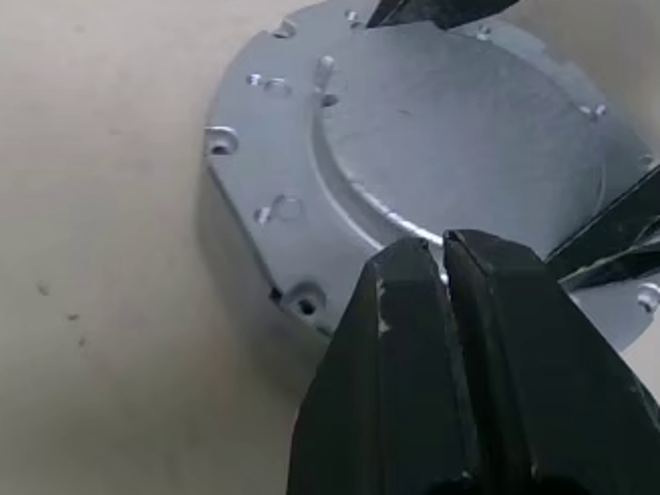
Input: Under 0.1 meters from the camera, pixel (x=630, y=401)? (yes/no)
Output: yes
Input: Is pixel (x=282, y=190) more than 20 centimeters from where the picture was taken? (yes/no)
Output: no
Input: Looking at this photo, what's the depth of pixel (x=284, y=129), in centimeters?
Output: 13.7
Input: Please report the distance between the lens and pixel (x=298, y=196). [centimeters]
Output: 13.1
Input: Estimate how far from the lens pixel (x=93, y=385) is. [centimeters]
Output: 13.7
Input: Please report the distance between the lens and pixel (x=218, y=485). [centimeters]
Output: 13.4
